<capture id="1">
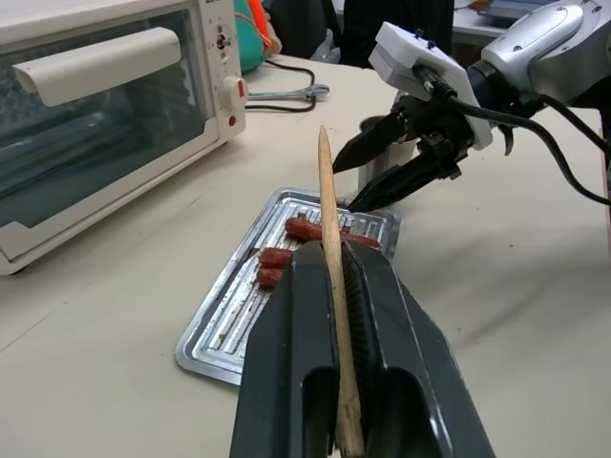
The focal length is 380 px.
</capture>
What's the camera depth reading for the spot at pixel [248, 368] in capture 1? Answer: From the lens, the spot at pixel [248, 368] in capture 1 is about 6.1 centimeters away.
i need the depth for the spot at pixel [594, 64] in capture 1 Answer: The range from the camera to the spot at pixel [594, 64] in capture 1 is 25.9 centimeters.
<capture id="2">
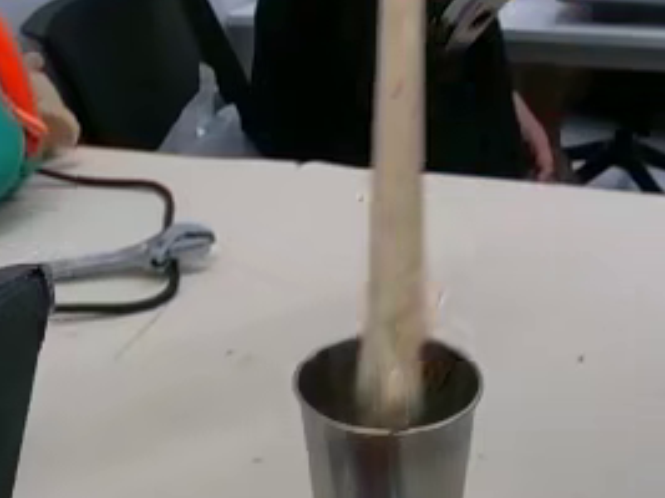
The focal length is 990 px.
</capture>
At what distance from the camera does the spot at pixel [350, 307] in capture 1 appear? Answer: The camera is separated from the spot at pixel [350, 307] in capture 1 by 7.7 centimeters.
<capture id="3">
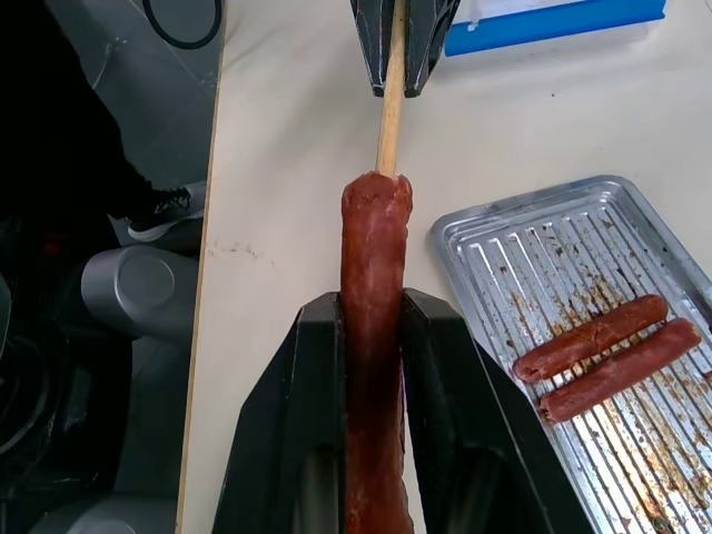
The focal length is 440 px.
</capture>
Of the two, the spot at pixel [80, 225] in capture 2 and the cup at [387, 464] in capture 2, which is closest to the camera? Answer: The spot at pixel [80, 225] in capture 2 and the cup at [387, 464] in capture 2 differ in depth, and the closer of them is the cup at [387, 464] in capture 2.
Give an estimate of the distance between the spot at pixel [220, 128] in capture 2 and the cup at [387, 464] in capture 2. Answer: The real-world distance between the spot at pixel [220, 128] in capture 2 and the cup at [387, 464] in capture 2 is approximately 72.0 centimeters.
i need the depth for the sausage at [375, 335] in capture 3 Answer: The estimated depth of the sausage at [375, 335] in capture 3 from the camera is 8.7 centimeters.
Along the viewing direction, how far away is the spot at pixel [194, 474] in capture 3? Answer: Measured from the camera, the spot at pixel [194, 474] in capture 3 is 23.7 centimeters away.
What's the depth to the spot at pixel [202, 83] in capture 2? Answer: From where the picture was taken, the spot at pixel [202, 83] in capture 2 is about 103.8 centimeters away.
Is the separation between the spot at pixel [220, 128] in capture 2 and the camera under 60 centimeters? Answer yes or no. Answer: no
